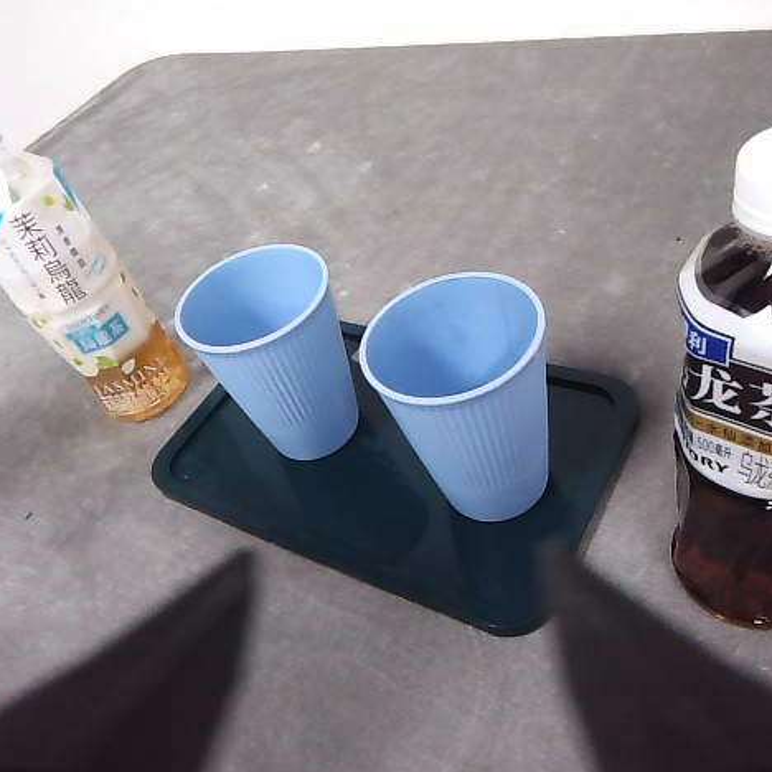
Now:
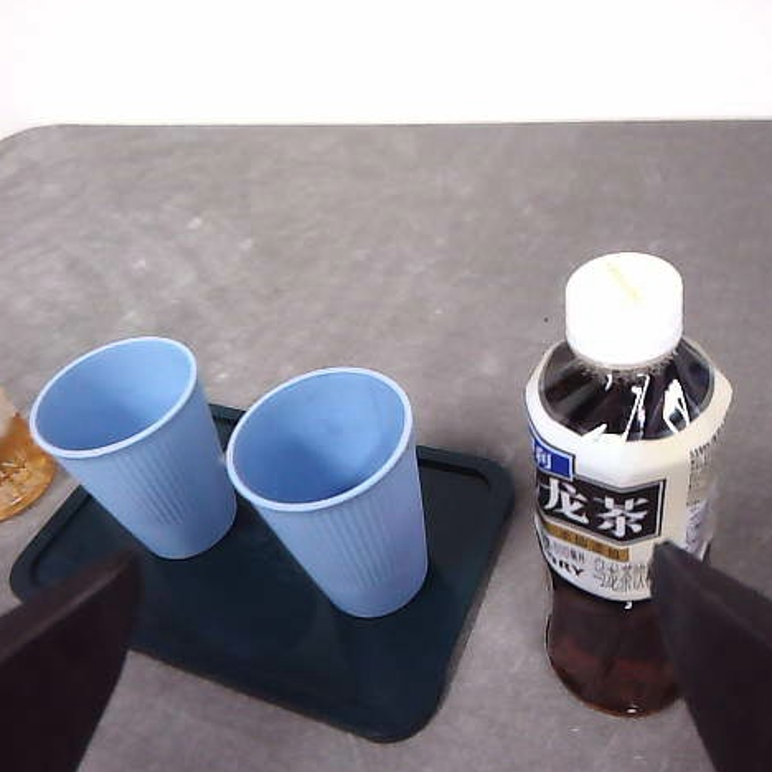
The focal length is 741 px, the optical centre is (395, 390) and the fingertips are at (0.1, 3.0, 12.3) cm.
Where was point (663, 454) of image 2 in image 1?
out of view
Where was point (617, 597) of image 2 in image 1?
[763, 495]
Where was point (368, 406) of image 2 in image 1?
[497, 313]
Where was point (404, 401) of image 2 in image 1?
[537, 305]
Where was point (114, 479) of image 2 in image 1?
[251, 376]
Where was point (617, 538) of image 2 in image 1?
[771, 429]
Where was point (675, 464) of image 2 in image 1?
out of view
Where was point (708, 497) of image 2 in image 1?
out of view
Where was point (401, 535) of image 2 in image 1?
[526, 439]
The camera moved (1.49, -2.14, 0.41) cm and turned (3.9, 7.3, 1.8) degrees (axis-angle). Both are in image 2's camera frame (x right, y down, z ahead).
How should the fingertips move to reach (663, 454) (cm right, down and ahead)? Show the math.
Match in image 1: out of view, so can't triangulate
Estimated depth ≈ 21.2 cm
Right of the camera = (x − centre x) × depth / focal length = (663 − 395) × 21.2 / 741 = 7.7 cm
Down from the camera = (y − centre y) × depth / focal length = (454 − 390) × 21.2 / 741 = 1.8 cm
From the fingertips = (right, down, depth) − fingertips = (7.7, 1.8, 21.2) − (0.1, 3.0, 12.3) = (7.6, -1.2, 8.9) cm
Would closing now pinch that exact spot? no
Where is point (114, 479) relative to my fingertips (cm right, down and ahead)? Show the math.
Match in image 1: (251, 376)
Lens distortion: small
Without the rotation = (251, 376) rotated by (-3.9, -7.3, -1.8) degrees = (150, 433)
Parallax in y = 433 − 479 = -46 px
Pixels from centre = 433 − 390 = 43 px
Depth = (focal length × move down − pixels from centre × move ahead) / parallax = (741 × (-2.14) − 43 × 0.41) / (-46) = (-1585.74 − 17.63) / (-46) = -1603.37 / (-46) = 34.9 cm
Right of the camera = (x − centre x) × depth / focal length = (114 − 395) × 34.9 / 741 = -13.2 cm
Down from the camera = (y − centre y) × depth / focal length = (479 − 390) × 34.9 / 741 = 4.2 cm
From the fingertips = (right, down, depth) − fingertips = (-13.2, 4.2, 34.9) − (0.1, 3.0, 12.3) = (-13.3, 1.2, 22.6) cm
Would closing now pinch that exact spot? no
